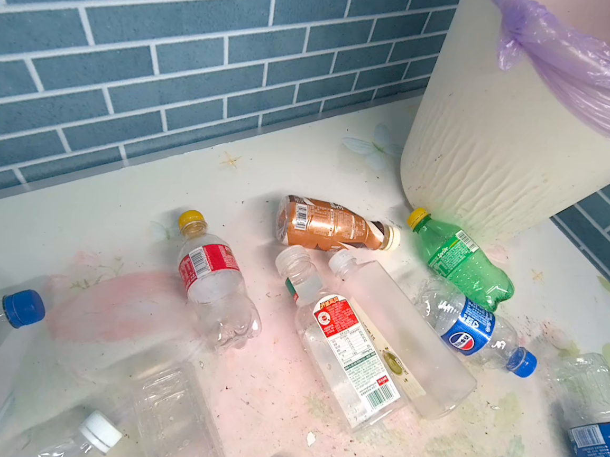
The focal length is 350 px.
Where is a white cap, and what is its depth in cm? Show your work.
Location: (97, 427)
Endpoints: (86, 418), (114, 445)
Span in pixels = √((114 - 86)² + (445 - 418)²) = 39 px
Real span ≈ 3.2 cm
Distance from the camera = focal length × real span / span in pixels = 350 × 3.2 / 39 = 28.7 cm
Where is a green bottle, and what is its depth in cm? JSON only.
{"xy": [453, 255], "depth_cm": 45.4}
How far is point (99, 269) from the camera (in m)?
0.410
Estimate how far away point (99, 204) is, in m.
0.449
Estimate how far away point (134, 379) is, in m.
0.363
